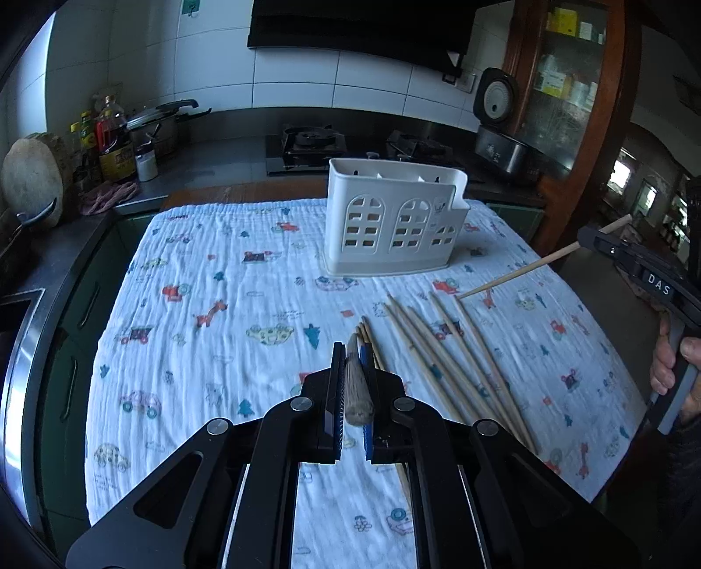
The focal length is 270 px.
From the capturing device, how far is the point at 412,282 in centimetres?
37.9

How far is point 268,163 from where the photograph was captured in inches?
26.85

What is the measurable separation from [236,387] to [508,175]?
1156mm

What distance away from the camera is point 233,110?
82.5 centimetres

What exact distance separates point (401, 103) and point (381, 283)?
1.05 m

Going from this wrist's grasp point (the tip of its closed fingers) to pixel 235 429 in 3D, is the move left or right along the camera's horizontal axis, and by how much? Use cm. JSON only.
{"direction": "left", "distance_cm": 3.6}

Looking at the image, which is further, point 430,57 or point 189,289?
point 430,57

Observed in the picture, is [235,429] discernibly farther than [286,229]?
No

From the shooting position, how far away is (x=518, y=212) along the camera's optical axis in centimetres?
88.8

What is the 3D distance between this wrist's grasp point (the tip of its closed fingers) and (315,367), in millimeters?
147

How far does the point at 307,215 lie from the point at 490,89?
1.10 m

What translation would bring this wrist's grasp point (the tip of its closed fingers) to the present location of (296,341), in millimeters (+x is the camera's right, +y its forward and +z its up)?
(-61, 151, -28)

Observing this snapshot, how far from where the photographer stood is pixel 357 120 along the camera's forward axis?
3.308 feet

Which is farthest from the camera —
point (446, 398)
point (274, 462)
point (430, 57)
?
point (430, 57)

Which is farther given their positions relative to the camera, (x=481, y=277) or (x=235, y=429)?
(x=481, y=277)

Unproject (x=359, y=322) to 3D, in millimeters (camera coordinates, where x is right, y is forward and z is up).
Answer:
(7, 309, -45)

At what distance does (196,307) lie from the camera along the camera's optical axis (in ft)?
0.96

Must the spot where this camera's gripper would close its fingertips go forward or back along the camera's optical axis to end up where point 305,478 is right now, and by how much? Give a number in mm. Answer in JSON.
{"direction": "forward", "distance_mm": 50}

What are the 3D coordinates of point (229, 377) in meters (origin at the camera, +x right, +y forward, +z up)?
(-0.123, 0.238, -0.094)

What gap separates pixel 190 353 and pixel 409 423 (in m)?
0.26

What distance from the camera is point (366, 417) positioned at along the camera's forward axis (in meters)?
0.08

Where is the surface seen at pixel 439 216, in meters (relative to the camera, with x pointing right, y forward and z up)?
(0.113, 0.335, 0.087)

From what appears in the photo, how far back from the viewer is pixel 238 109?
829 mm

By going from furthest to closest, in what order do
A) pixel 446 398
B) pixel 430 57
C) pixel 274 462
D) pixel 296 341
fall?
pixel 430 57 > pixel 296 341 > pixel 446 398 > pixel 274 462

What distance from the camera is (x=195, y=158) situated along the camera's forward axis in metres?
0.71

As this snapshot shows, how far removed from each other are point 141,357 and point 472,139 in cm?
157.4

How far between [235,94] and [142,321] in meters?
0.98
